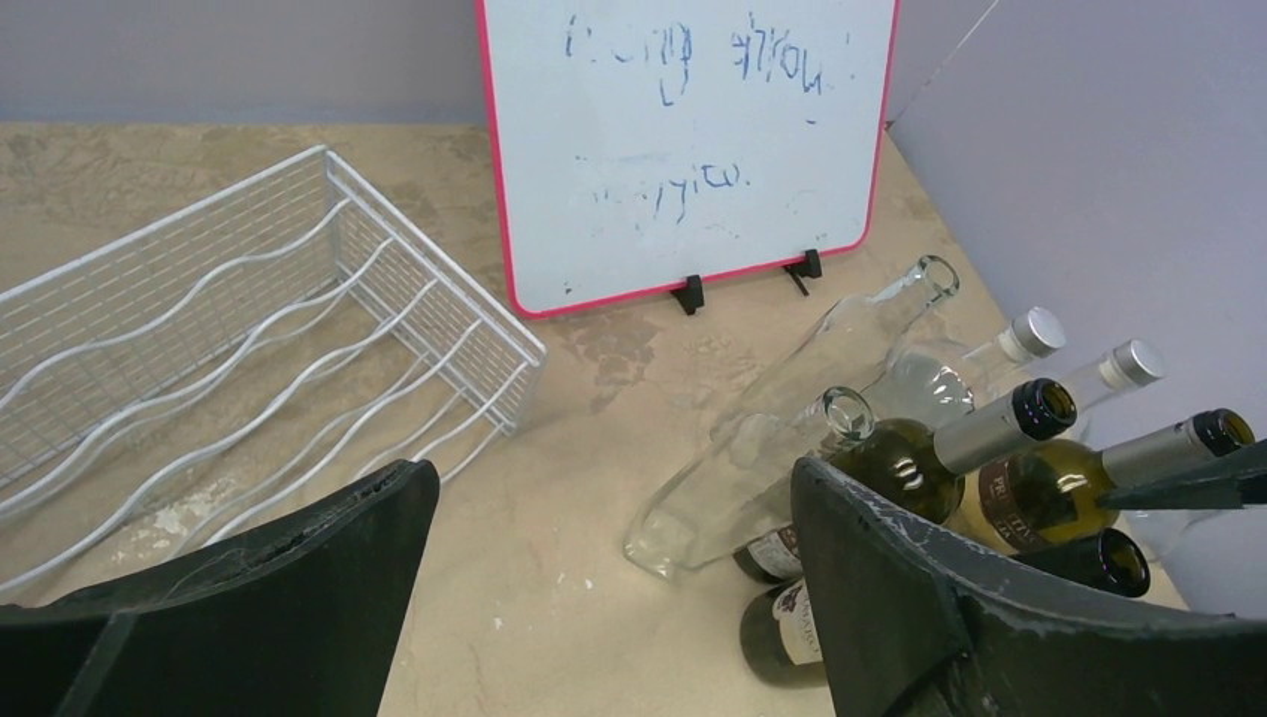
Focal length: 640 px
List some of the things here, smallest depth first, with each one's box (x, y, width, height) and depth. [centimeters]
- clear glass bottle: [734, 378, 343, 206]; 36.9 cm
- clear glass bottle: [625, 387, 249, 193]; 38.9 cm
- white wire rack: [0, 146, 545, 450]; 41.2 cm
- clear glass bottle: [710, 255, 249, 186]; 42.7 cm
- clear glass bottle: [1058, 339, 109, 103]; 45.3 cm
- clear glass bottle: [862, 308, 203, 121]; 49.7 cm
- whiteboard: [477, 0, 421, 317]; 54.2 cm
- black stand: [671, 275, 34, 40]; 61.5 cm
- black stand: [783, 249, 39, 47]; 67.7 cm

